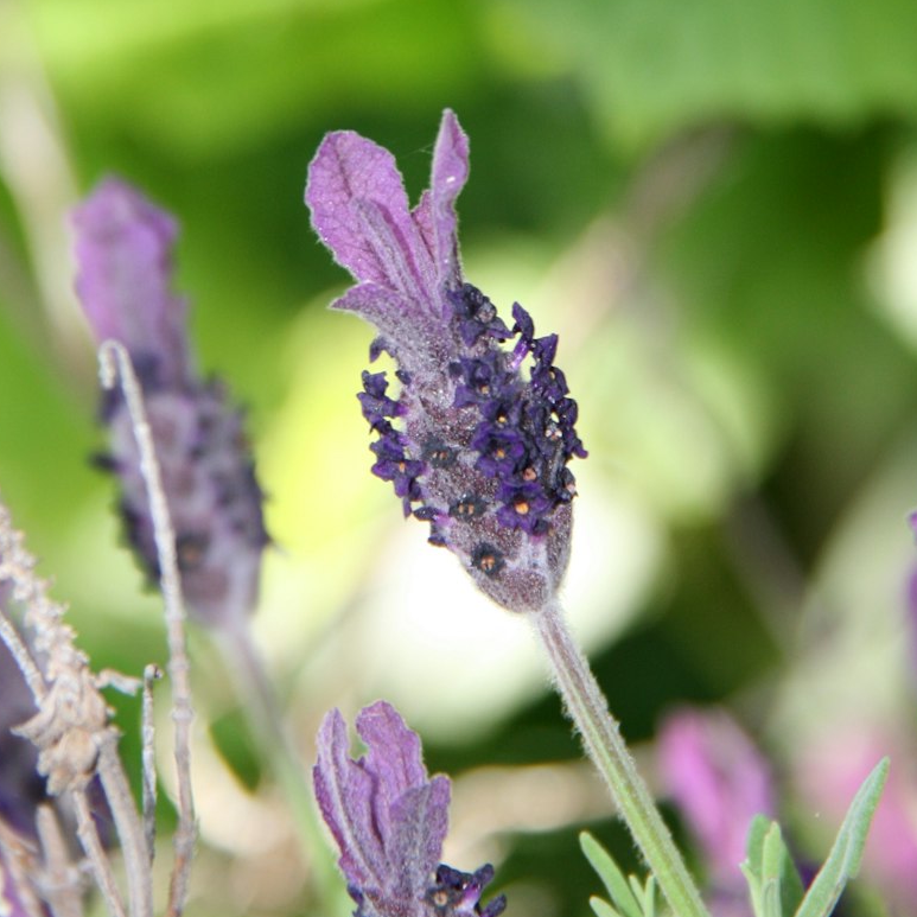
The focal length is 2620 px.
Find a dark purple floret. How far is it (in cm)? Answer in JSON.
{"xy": [453, 373], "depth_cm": 22.4}
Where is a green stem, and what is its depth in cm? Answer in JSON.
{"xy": [648, 826], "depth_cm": 22.4}
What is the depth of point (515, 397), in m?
0.224
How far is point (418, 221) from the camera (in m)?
0.226
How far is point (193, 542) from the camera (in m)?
0.278
